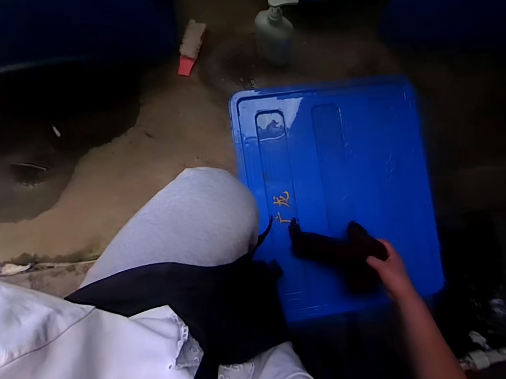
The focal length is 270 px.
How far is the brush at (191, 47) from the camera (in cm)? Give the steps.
Edge pixels: (198, 22), (181, 75)
Real size across the view ≈ 14.4 cm
Size in pixels = √((198 - 181)² + (75 - 22)²) = 56 px
Depth = focal length × real size / size in pixels = 270 × 14.4 / 56 = 69.4 cm
